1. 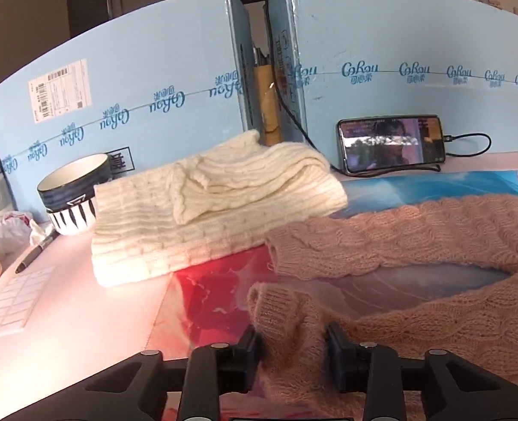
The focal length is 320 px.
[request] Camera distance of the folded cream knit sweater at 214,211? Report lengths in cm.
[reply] 28.2
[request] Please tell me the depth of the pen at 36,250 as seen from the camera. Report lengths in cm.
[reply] 36.2
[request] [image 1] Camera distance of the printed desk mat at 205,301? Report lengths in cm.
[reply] 22.1
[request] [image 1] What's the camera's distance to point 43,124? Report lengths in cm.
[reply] 42.7
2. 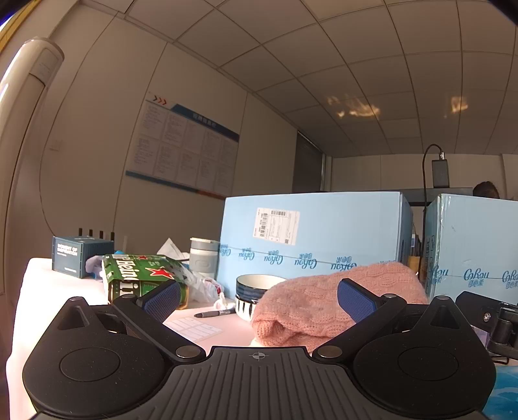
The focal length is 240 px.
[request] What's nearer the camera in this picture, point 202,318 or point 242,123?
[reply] point 202,318
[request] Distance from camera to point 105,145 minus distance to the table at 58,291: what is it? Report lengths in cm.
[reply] 117.9
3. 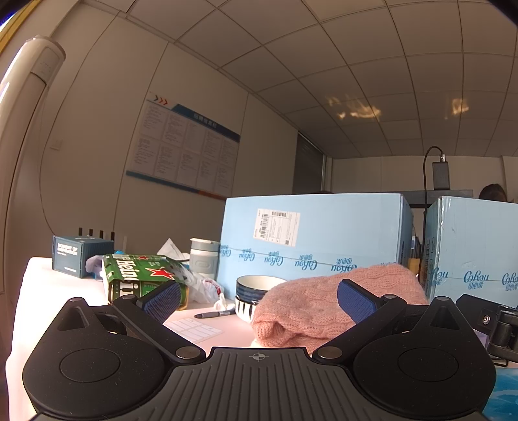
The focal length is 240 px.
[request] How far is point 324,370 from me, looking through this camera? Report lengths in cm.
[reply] 5.3
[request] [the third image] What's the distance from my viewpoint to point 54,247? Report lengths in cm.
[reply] 46.7
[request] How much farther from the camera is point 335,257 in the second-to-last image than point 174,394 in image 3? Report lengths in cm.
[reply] 40.5
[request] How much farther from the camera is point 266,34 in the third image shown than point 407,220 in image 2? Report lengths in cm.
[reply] 127.5
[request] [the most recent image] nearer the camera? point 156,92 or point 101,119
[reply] point 101,119
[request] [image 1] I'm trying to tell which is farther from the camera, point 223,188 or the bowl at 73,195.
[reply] bowl at 73,195
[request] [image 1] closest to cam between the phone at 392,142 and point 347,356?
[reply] point 347,356
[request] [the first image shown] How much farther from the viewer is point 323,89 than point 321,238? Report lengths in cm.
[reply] 14.9
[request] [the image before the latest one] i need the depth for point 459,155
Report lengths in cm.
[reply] 286.3
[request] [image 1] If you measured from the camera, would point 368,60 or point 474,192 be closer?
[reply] point 474,192
